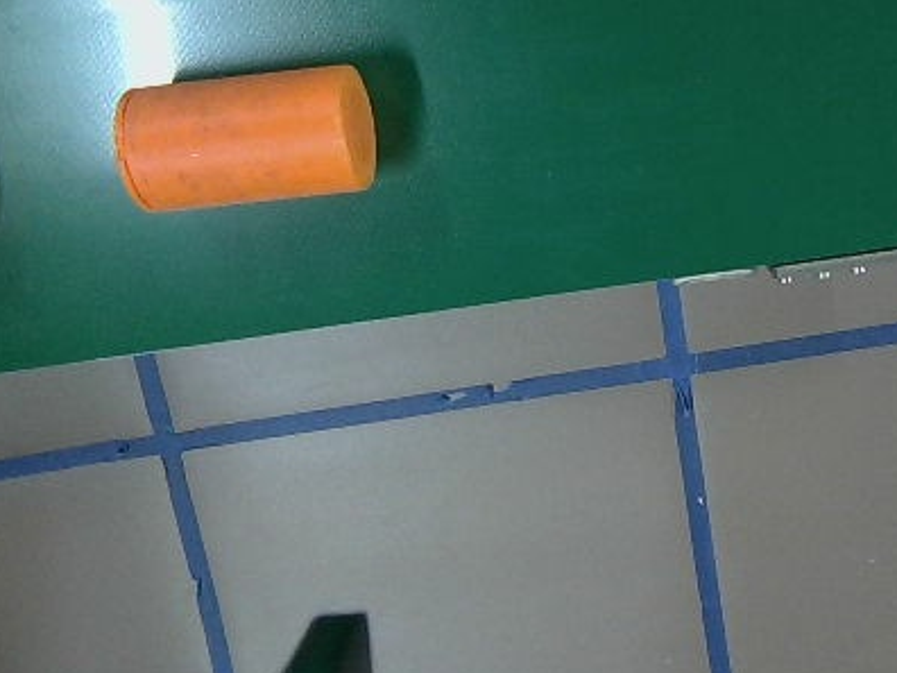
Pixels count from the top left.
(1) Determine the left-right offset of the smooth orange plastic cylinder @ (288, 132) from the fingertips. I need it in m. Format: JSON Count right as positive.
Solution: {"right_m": -0.123}
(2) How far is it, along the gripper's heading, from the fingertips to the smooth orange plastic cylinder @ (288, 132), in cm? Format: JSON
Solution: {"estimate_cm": 21.6}
